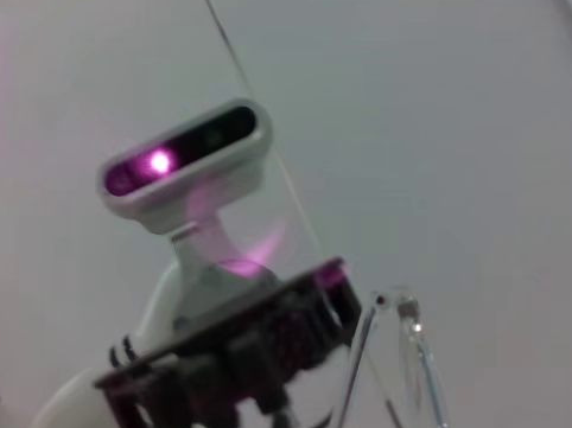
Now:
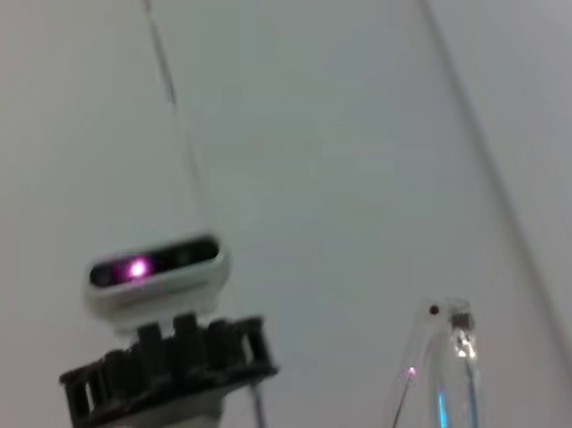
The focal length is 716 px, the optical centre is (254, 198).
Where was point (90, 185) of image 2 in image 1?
[124, 81]
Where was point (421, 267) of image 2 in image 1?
[481, 114]
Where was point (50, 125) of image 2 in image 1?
[72, 24]
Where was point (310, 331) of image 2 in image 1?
[369, 197]
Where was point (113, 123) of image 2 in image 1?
[135, 12]
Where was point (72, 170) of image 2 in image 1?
[103, 68]
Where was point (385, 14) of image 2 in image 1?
out of view
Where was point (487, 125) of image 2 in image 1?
out of view
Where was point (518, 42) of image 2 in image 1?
out of view
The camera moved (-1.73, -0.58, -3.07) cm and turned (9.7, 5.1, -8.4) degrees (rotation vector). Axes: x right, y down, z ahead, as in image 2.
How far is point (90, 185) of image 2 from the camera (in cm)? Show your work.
In image 1: (124, 81)
Lens distortion: small
Without the rotation = (124, 81) rotated by (-9.7, -5.1, 8.4) degrees = (69, 179)
Disparity in x = 69 - 90 = -21 px
Pixels from centre = 69 - 254 = -185 px
Depth = (focal length * move right - pixels from centre * move ahead) / disparity = (716 * (-1.73) - (-185) * (-3.07)) / (-21) = (-1238.68 - 567.95) / (-21) = -1806.63 / (-21) = 86.0 cm
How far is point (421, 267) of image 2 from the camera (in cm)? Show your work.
In image 1: (481, 114)
Lens distortion: small
Without the rotation = (481, 114) rotated by (-9.7, -5.1, 8.4) degrees = (413, 264)
Disparity in x = 413 - 421 = -8 px, too small to triangulate
Depth by eye ~ 86.9 cm
